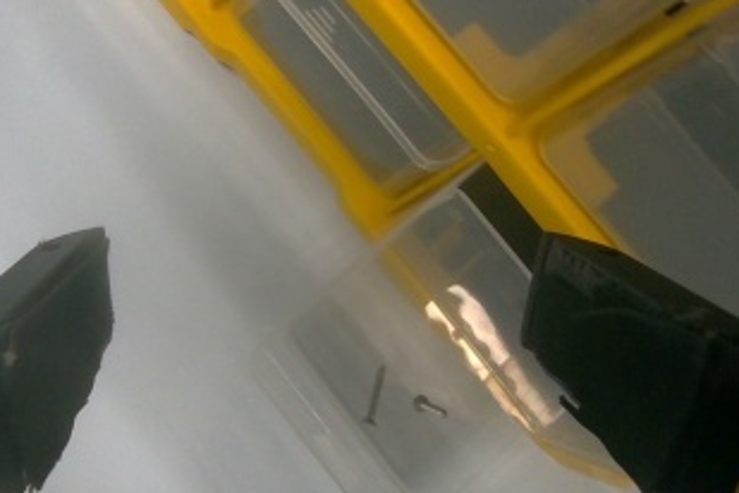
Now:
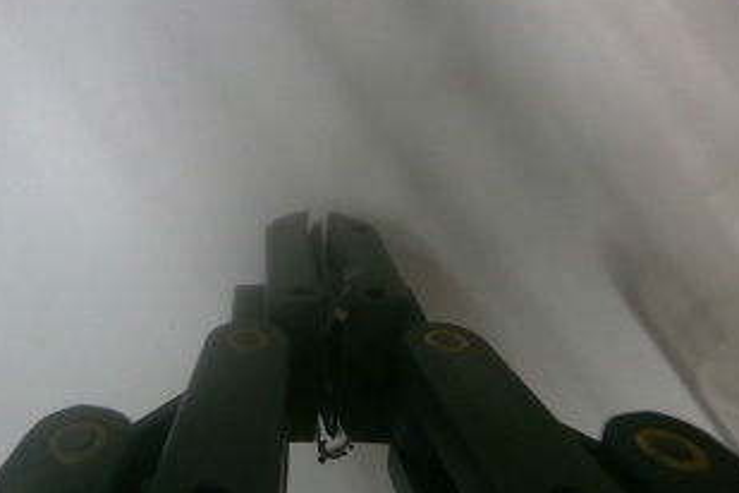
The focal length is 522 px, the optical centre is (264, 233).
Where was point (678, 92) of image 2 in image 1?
[287, 203]
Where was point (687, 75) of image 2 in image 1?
[290, 195]
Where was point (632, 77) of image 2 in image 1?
[264, 196]
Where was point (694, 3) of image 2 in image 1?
[290, 163]
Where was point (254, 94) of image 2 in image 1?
[72, 207]
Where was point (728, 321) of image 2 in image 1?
[323, 318]
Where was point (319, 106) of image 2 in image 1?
[105, 212]
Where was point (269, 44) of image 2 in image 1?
[80, 182]
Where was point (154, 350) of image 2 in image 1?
hidden
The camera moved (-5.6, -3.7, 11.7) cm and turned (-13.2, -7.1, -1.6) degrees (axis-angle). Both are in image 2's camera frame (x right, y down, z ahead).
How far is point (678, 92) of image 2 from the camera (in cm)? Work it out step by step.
In image 1: (287, 203)
Lens distortion: small
With the camera's turn undone = (287, 203) rotated by (13.2, 7.1, 1.6) degrees = (358, 79)
Shift in x = 358 − 678 = -320 px
Pixels from centre = 358 − 264 = 94 px
Depth = (focal length × move right − pixels from centre × move ahead) / shift = (522 × (-5.6) − 94 × 11.7) / (-320) = (-2923.2 − 1099.8) / (-320) = -4023 / (-320) = 12.6 cm
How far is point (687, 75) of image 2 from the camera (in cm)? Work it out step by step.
In image 1: (290, 195)
Lens distortion: small
With the camera's turn undone = (290, 195) rotated by (13.2, 7.1, 1.6) degrees = (361, 70)
Shift in x = 361 − 687 = -326 px
Pixels from centre = 361 − 264 = 97 px
Depth = (focal length × move right − pixels from centre × move ahead) / shift = (522 × (-5.6) − 97 × 11.7) / (-326) = (-2923.2 − 1134.9) / (-326) = -4058.1 / (-326) = 12.4 cm
